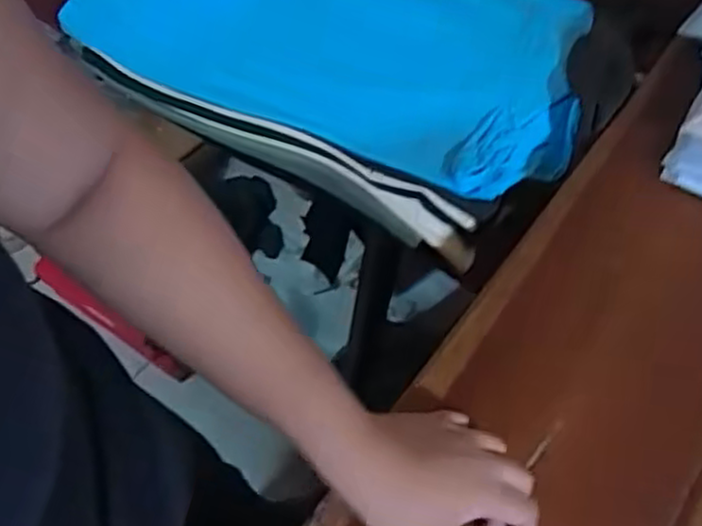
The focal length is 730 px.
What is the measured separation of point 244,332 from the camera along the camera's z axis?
1.362 feet

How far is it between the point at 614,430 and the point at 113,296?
35.9cm

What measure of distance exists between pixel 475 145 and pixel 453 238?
3.91 inches

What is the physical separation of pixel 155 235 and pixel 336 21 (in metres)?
0.517

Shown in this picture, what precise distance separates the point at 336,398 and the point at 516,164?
1.198 feet

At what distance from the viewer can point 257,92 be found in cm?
75.6

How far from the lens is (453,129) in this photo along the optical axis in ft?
2.377

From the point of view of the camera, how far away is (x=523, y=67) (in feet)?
2.491

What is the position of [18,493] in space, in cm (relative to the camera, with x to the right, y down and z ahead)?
(-10.2, 7.0, 22.5)

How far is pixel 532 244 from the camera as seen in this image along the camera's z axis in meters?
0.616

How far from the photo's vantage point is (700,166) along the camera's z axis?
641mm

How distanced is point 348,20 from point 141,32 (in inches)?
9.28

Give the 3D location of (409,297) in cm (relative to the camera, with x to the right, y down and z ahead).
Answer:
(10.0, 5.8, 127.6)

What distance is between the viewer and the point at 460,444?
0.466 metres

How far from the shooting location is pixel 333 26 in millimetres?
826

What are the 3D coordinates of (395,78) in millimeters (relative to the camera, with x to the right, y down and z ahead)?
(48, -203, 790)

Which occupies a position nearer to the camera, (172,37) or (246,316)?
(246,316)

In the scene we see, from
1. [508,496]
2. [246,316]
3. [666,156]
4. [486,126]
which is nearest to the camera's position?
[246,316]

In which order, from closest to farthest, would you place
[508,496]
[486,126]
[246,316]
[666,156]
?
[246,316]
[508,496]
[666,156]
[486,126]

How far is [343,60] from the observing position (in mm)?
807

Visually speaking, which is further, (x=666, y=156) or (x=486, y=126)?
(x=486, y=126)

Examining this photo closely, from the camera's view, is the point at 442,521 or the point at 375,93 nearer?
the point at 442,521

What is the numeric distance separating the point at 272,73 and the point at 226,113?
9.0cm
